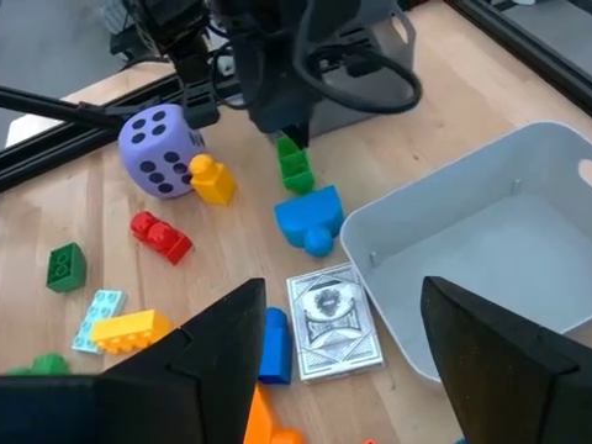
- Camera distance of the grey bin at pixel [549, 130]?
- Roughly 0.302 m from the viewpoint.
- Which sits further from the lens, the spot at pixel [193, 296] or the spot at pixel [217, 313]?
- That would be the spot at pixel [193, 296].
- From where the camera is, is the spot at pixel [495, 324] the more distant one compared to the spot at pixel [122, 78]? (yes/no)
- no
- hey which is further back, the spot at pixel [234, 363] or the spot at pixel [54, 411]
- The spot at pixel [234, 363] is the farther one.
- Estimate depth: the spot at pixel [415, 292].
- Depth: 0.335 m.
